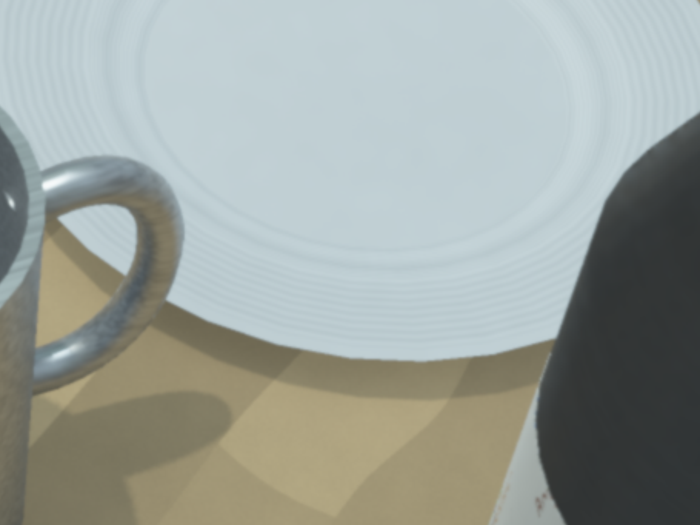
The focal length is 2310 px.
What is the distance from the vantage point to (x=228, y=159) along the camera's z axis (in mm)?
567

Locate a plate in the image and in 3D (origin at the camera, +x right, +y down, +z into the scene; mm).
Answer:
(351,85), at (0, -45, 589)

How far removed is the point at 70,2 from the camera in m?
0.583

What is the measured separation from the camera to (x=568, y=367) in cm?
32.7

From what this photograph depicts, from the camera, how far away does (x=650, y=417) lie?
1.002 feet

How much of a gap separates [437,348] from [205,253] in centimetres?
5.9

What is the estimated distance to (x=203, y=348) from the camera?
534mm

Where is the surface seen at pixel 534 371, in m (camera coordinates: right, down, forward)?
(0.043, 0.026, 0.544)

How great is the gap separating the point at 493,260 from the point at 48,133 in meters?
0.111

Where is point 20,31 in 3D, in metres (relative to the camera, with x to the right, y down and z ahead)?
(-0.082, -0.057, 0.572)

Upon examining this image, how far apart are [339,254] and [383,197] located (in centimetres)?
2.4

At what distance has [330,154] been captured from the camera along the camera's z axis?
573 mm

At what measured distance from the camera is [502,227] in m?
0.564

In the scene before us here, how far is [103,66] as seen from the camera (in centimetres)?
57.4
